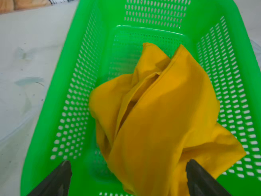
The side of the gripper that the crumpled mustard-yellow cloth t-shirt seen at [160, 122] is on is the right.
Looking down the gripper's axis, the fingertips are behind the crumpled mustard-yellow cloth t-shirt seen at [160, 122] by 7.4cm.
